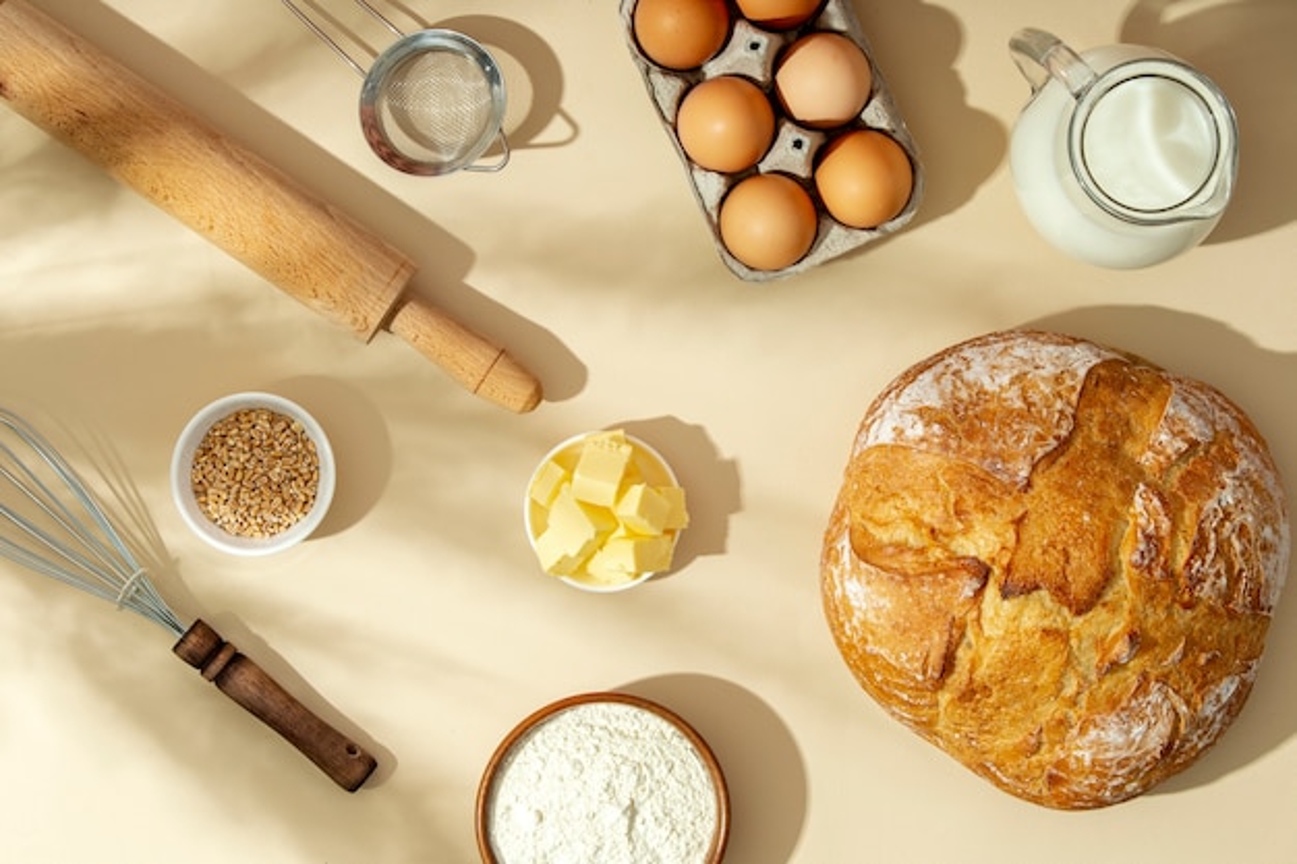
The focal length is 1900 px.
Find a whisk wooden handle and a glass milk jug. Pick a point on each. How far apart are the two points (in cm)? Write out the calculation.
Whisk wooden handle: pixel (274, 705), depth ≈ 87.7 cm
Glass milk jug: pixel (1119, 150), depth ≈ 80.3 cm
Gap across the image ≈ 44.5 cm
Depth gap = 87.7 - 80.3 = 7.4 cm
Distance = √(gap across the image² + depth gap²) = √(44.5² + 7.4²) = 45.1 cm
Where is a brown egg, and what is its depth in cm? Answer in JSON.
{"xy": [865, 179], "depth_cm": 83.3}
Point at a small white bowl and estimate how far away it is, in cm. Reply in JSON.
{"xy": [187, 483], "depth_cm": 87.7}
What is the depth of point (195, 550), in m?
0.901
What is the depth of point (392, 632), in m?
0.899
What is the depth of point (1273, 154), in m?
0.890
